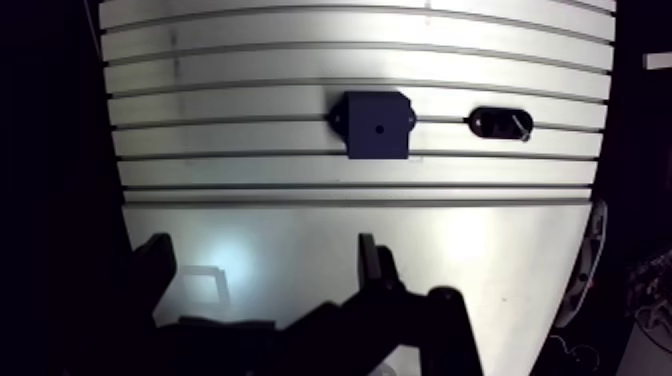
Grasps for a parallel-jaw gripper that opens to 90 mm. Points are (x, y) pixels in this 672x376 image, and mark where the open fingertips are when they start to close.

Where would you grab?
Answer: [[505, 106], [511, 151]]

